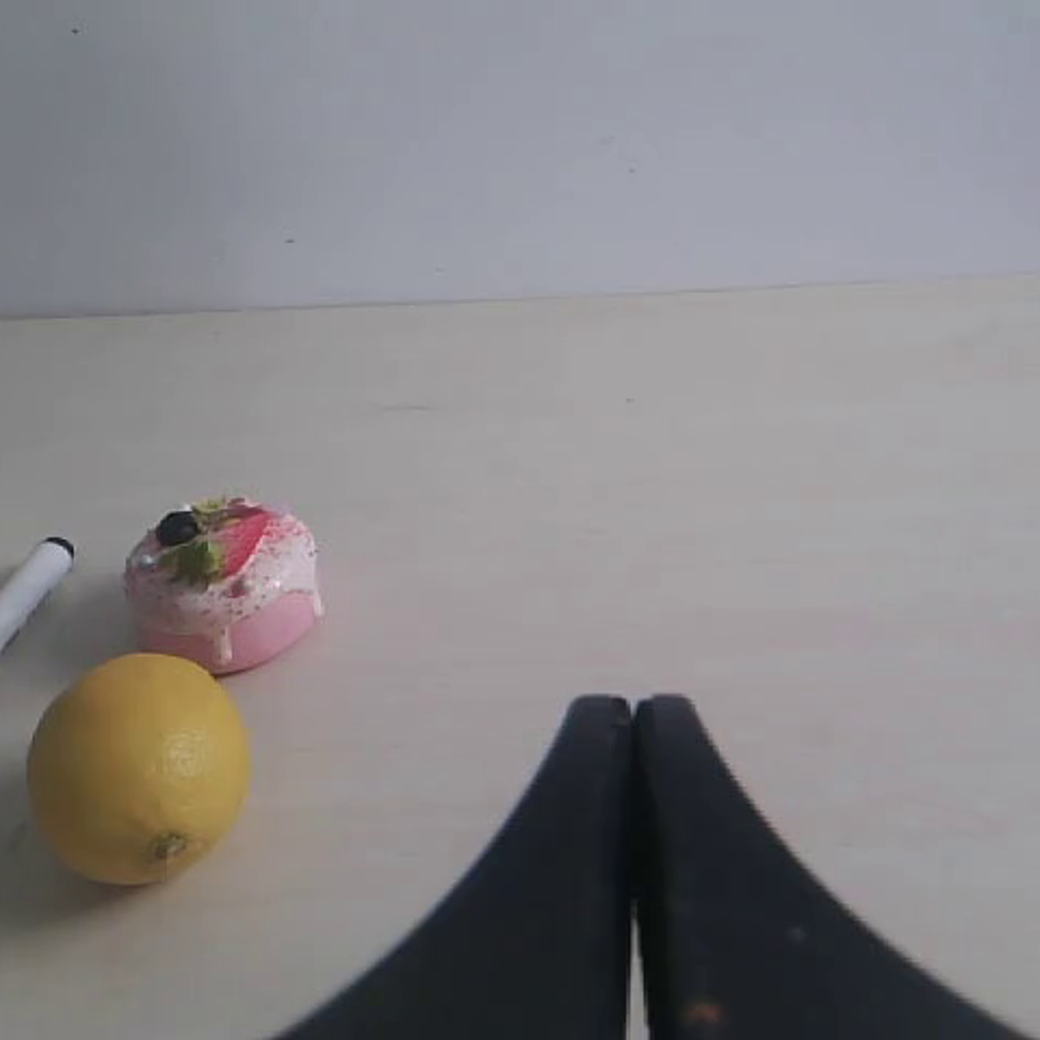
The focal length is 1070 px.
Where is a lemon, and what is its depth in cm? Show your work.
Pixel: (137, 768)
Opposite edges: (74, 686), (204, 853)
Span in the image = √((204 − 74)² + (853 − 686)²) = 212 px
Real span ≈ 5.8 cm
Distance from the camera = focal length × real span / span in the image = 1070 × 5.8 / 212 = 29.3 cm
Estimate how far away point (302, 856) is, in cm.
31.1
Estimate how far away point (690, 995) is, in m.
0.064
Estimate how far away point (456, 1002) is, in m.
0.065
